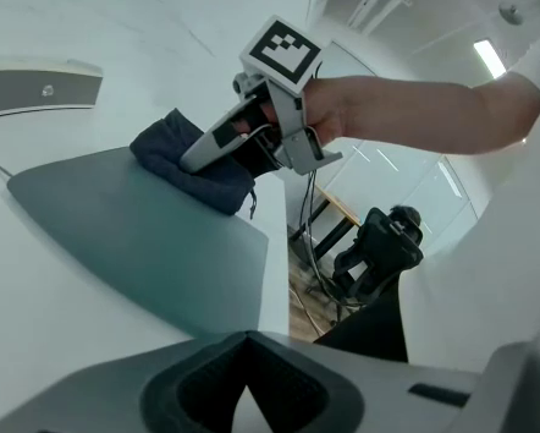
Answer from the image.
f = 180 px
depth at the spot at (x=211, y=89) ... 83.7 cm
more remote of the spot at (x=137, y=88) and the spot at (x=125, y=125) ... the spot at (x=137, y=88)
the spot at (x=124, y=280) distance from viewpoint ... 7.9 cm
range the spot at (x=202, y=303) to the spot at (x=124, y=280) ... 5.0 cm
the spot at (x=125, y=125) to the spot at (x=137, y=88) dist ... 31.9 cm
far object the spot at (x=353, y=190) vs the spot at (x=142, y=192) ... the spot at (x=353, y=190)
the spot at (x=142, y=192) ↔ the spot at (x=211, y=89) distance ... 94.7 cm
